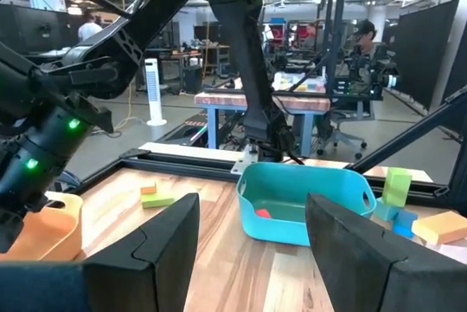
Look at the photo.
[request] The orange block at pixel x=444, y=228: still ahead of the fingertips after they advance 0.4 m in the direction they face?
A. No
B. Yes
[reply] A
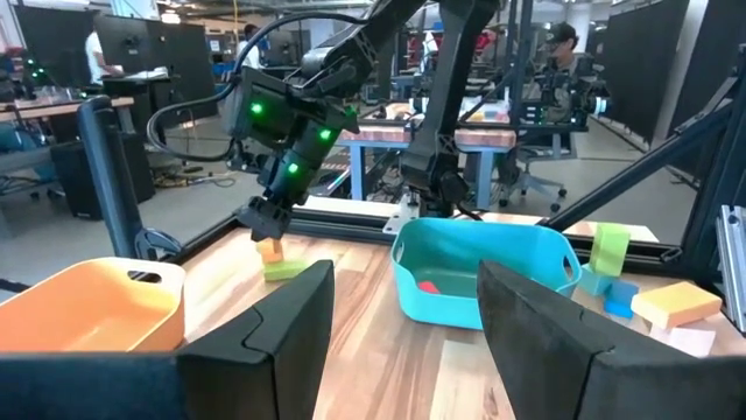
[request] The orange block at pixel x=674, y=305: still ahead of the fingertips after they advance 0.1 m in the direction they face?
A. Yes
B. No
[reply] A
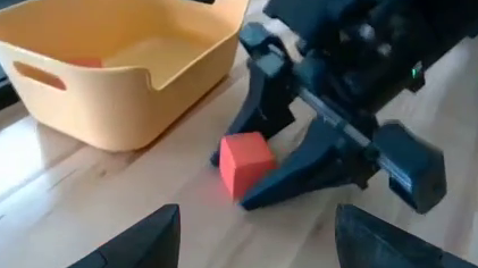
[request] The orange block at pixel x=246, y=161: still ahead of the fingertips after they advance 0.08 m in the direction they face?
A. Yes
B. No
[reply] A
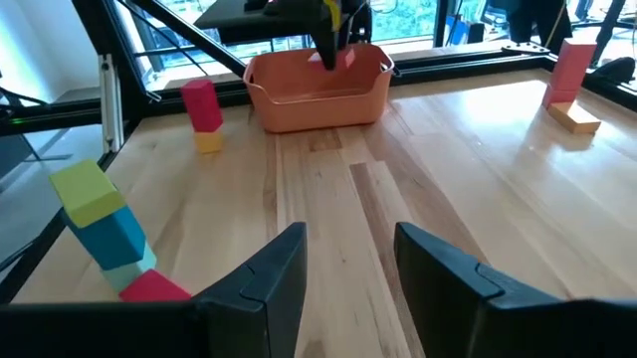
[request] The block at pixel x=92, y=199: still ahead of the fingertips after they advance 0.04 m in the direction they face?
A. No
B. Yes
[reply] B
